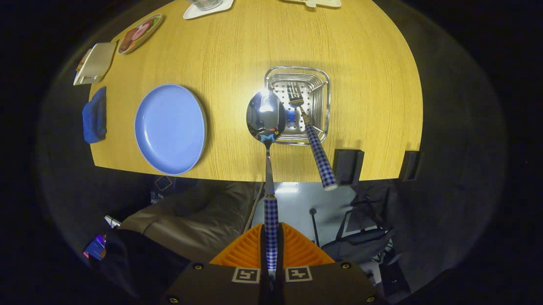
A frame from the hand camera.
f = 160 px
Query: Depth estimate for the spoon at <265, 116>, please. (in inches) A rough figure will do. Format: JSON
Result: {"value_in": 6}
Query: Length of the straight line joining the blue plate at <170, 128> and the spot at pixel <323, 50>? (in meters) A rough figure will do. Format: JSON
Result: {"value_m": 0.37}
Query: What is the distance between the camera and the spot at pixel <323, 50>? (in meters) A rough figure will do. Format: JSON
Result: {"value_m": 0.23}
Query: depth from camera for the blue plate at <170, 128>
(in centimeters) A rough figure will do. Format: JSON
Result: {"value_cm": 30}
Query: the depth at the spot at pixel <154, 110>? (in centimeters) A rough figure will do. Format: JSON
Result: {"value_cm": 29}
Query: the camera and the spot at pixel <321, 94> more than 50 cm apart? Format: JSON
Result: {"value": false}
